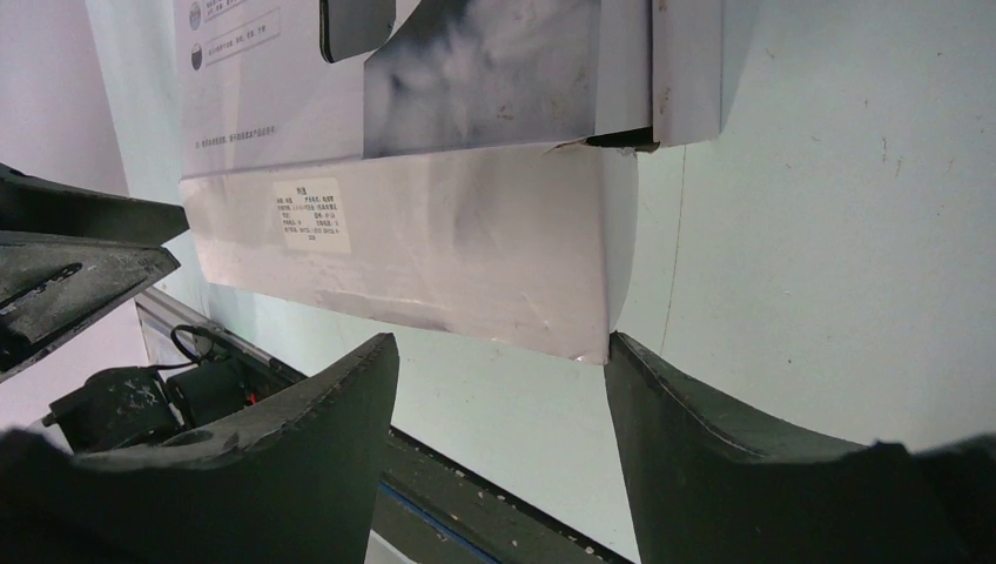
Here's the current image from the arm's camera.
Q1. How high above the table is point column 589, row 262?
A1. roughly 0.100 m

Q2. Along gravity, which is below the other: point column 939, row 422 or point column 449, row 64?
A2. point column 939, row 422

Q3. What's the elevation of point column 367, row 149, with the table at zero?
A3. roughly 0.097 m

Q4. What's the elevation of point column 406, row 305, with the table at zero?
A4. roughly 0.101 m

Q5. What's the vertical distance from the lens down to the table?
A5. roughly 0.216 m

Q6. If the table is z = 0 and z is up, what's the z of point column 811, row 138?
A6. roughly 0.000 m

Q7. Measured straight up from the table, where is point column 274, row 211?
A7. roughly 0.100 m

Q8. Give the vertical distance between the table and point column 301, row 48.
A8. roughly 0.089 m

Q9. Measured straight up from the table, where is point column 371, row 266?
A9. roughly 0.100 m

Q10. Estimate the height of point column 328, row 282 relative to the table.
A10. roughly 0.100 m

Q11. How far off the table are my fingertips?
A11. roughly 0.109 m

